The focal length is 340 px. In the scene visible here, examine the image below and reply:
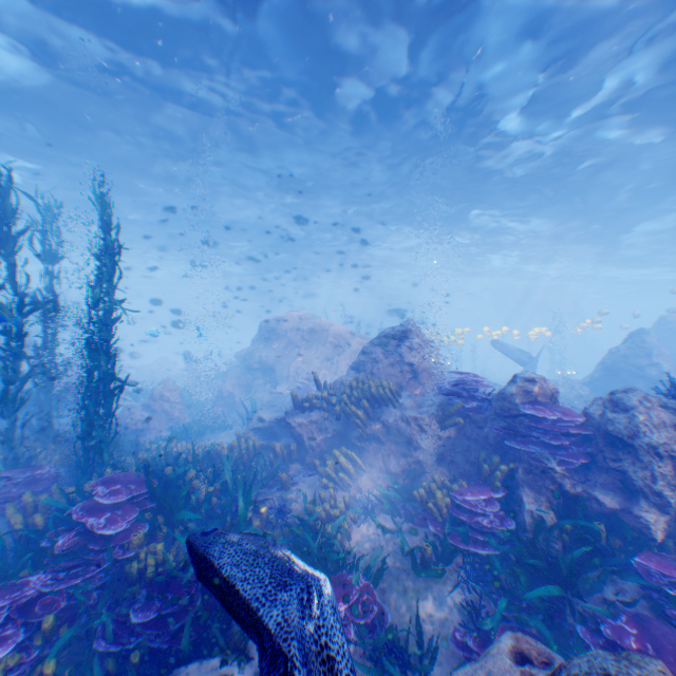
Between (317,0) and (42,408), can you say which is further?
(42,408)

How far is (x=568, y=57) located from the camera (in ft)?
33.1

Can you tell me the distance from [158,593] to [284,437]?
5.26 meters

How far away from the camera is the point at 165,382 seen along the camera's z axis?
15438mm

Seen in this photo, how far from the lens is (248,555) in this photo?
2230 mm

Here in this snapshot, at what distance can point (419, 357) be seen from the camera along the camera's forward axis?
9680 mm

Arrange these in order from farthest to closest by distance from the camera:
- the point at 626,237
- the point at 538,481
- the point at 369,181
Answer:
the point at 626,237 > the point at 369,181 > the point at 538,481

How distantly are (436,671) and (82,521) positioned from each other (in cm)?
606

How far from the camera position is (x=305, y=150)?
15.5 metres

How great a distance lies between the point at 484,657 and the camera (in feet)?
11.5

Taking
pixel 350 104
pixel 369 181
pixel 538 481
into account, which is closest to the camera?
pixel 538 481

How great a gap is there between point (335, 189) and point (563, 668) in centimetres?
2039

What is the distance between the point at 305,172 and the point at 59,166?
13.0 meters

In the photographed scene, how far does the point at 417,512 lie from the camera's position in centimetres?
630

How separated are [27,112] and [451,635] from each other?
2104 centimetres

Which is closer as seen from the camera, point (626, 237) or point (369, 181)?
point (369, 181)

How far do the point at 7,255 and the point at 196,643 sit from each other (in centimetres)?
870

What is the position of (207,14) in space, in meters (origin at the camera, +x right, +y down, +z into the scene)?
(-3.51, -8.71, 9.09)

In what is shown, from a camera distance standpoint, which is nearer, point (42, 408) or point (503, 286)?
point (42, 408)

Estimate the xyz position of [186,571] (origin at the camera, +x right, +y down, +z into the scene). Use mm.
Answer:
(-2282, 3523, 5090)

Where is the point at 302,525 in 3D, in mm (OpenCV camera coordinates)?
(-699, 3703, 6676)

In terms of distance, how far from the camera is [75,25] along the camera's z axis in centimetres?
956

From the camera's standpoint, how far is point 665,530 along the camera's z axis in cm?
526
